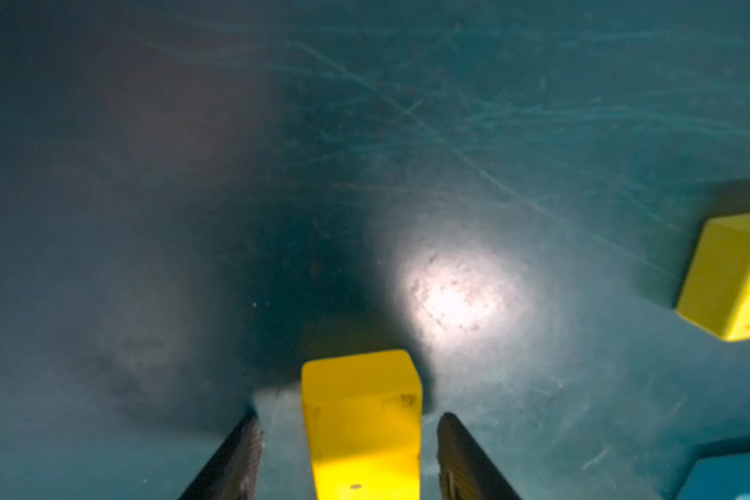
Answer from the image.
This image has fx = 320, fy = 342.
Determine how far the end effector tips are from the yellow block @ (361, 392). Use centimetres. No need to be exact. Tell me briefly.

2 cm away.

